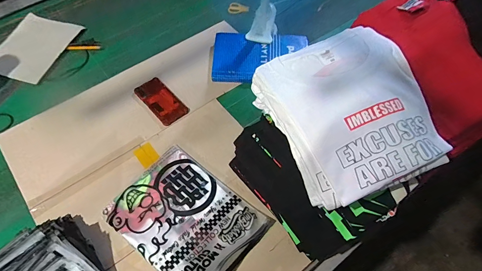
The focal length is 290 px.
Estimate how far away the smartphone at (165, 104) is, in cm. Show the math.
Edge pixels: (145, 82), (178, 119)
True size across the view ≈ 13.8 cm
Size in the image = √((178 - 145)² + (119 - 82)²) = 50 px
Distance = focal length × true size / size in the image = 290 × 13.8 / 50 = 80.0 cm
